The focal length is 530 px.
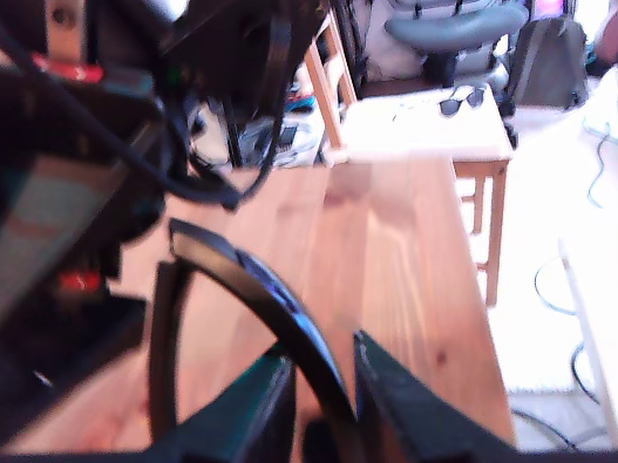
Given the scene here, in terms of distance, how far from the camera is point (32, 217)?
0.468 ft

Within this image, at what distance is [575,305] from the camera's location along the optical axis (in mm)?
366

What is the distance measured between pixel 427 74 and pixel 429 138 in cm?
160.3

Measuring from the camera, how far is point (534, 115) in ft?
8.60

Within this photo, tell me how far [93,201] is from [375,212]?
14.69 inches

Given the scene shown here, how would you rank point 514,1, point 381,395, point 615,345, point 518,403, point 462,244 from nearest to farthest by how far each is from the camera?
point 381,395 → point 615,345 → point 462,244 → point 518,403 → point 514,1

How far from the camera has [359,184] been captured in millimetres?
556

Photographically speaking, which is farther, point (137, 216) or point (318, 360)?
point (137, 216)

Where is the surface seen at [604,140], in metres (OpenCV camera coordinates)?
(1.244, -0.385, 2.255)

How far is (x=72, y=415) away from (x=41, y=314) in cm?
18.4

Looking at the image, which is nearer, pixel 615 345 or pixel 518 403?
pixel 615 345

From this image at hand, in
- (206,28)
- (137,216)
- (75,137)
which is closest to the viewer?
(75,137)

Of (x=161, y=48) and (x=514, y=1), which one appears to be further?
(x=514, y=1)

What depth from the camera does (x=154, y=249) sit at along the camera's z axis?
0.49m

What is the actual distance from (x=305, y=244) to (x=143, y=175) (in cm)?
31.5

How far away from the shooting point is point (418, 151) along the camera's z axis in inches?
46.91

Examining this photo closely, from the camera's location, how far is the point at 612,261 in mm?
384

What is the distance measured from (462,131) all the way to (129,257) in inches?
37.90

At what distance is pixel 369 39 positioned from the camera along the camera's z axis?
2.63 metres

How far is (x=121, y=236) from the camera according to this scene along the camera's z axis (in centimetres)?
18.4

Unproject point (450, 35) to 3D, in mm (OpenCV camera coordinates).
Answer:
(653, -902, 2461)

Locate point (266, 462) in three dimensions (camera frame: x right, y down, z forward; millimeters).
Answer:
(-8, 42, 97)

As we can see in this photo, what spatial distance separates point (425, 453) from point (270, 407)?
0.103 ft
